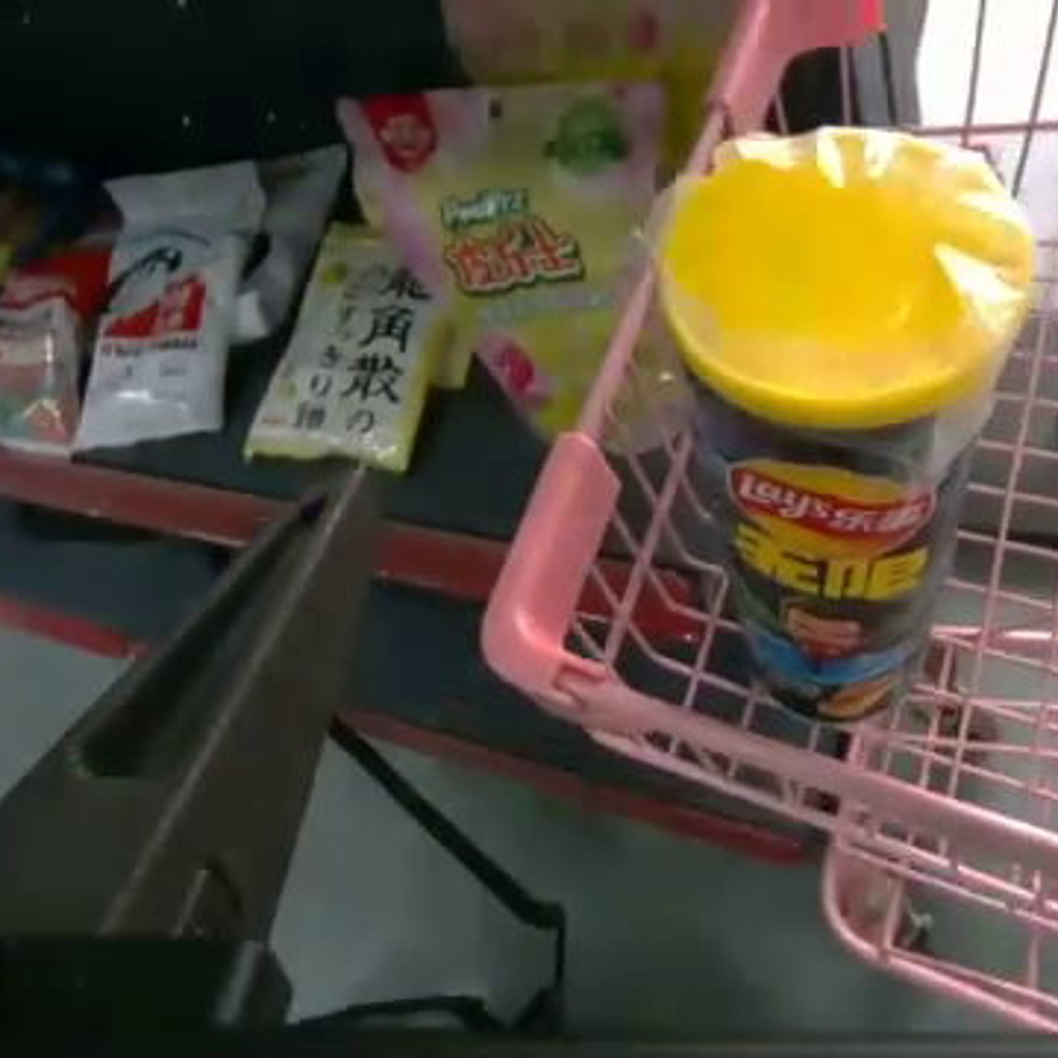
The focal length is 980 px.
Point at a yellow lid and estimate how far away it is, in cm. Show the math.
Pixel: (847, 245)
Endpoints: (659, 279), (1030, 279)
Size in pixels = 1030 - 659 = 371 px
True size ≈ 6.7 cm
Depth = focal length × true size / size in pixels = 980 × 6.7 / 371 = 17.7 cm
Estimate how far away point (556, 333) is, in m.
0.49
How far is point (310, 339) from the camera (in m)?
0.64
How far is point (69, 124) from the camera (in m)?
0.84
